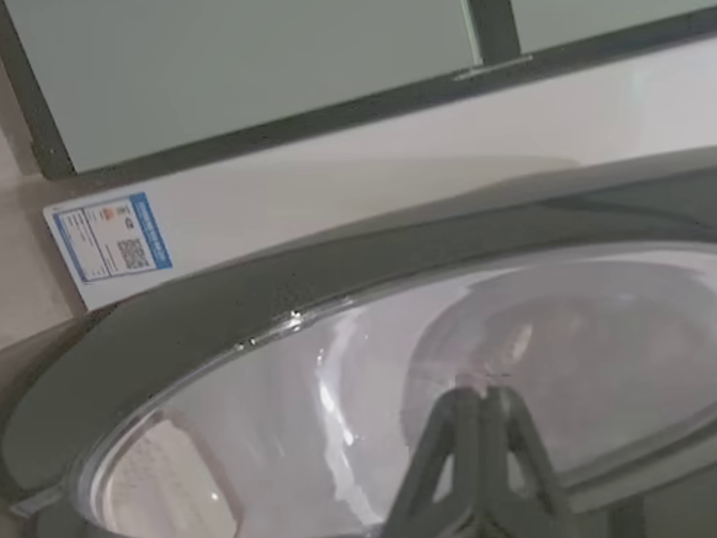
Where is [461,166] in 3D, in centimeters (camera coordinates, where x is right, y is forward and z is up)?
(7.5, 51.8, 7.4)

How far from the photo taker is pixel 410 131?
0.528 m

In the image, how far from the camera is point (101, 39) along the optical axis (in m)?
0.616

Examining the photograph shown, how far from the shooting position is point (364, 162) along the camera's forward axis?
0.550m

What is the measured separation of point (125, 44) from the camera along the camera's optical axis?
0.606 m

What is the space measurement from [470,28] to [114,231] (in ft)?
1.182

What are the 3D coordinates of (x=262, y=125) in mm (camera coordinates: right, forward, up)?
(-70, 579, 109)

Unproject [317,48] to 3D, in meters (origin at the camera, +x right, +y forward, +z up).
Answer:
(-0.027, 0.539, 0.158)

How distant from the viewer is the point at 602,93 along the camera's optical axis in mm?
460

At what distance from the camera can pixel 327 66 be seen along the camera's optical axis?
0.540 meters

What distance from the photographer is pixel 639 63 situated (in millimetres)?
446

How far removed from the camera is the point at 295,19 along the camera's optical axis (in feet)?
1.773

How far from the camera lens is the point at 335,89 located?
543 millimetres
